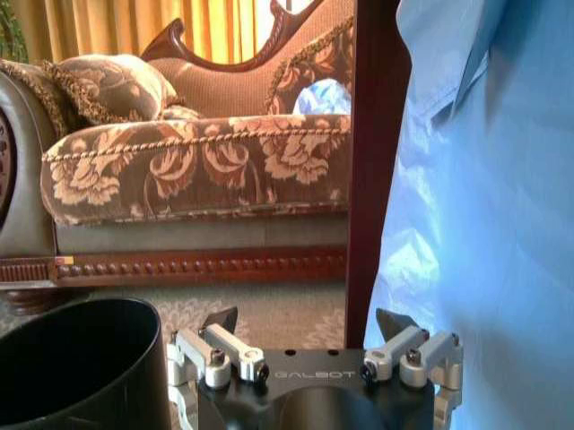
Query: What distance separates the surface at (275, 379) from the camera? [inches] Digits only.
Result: 5.1
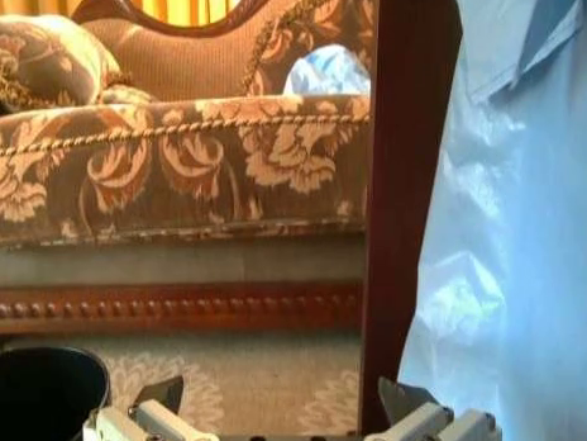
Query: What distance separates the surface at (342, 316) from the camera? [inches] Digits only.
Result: 39.0
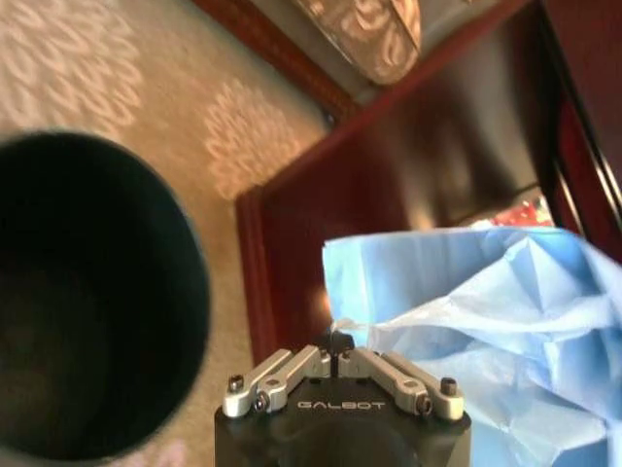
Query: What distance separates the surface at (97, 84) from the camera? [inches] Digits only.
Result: 22.9
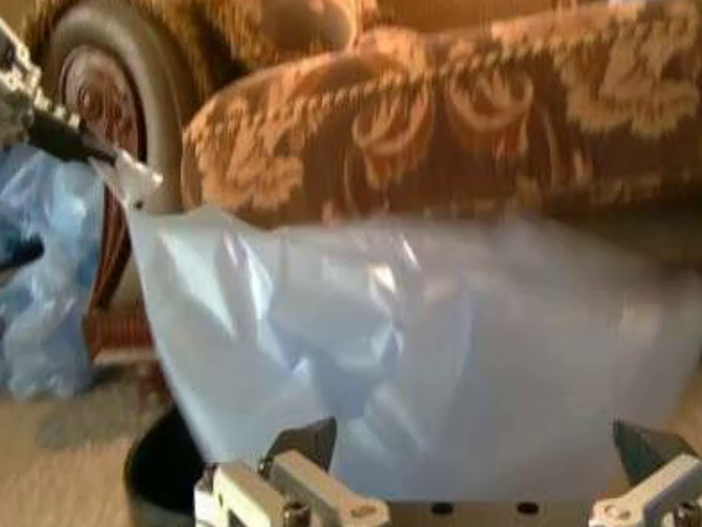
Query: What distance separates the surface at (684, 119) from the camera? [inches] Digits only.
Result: 29.6
